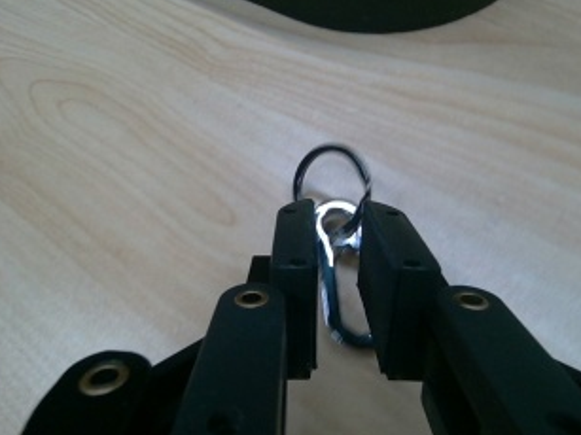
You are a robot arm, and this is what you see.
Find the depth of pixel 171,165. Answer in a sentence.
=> It's roughly 159 mm from the lens.
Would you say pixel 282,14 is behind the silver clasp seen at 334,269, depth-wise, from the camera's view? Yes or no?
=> Yes.
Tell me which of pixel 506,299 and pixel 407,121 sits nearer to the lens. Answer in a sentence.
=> Pixel 506,299 is closest.
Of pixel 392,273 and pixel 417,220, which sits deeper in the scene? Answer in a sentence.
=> Pixel 417,220 is the farther one.
